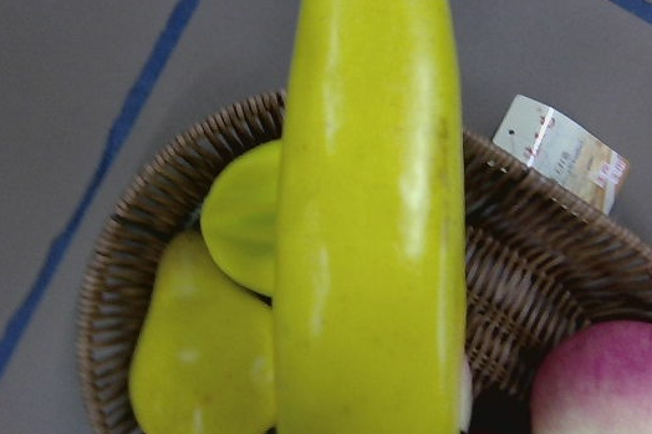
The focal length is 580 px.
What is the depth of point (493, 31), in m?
0.305
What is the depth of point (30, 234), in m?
0.302
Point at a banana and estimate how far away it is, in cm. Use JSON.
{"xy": [370, 300], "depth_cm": 11.3}
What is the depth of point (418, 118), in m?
0.122
